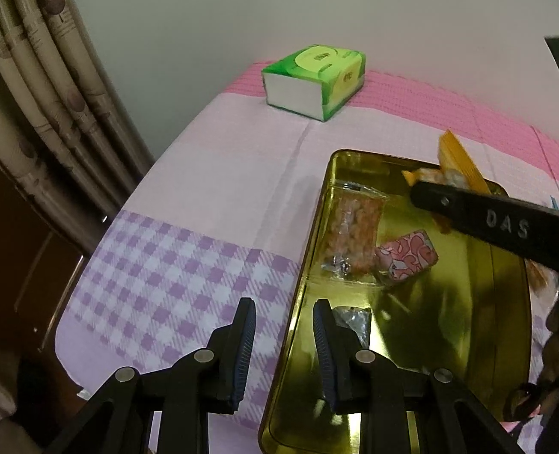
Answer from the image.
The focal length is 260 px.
3D dist the point at <136, 214> to the point at <335, 257>	22.5 centimeters
3D dist the point at <468, 276> to the point at <89, 203>	100.1 centimeters
3D dist the point at <317, 165> to the point at <486, 292>	21.8 centimeters
camera range to the point at <486, 292>	18.0 centimeters
lens-to-point at <468, 276> distance	19.1 centimeters
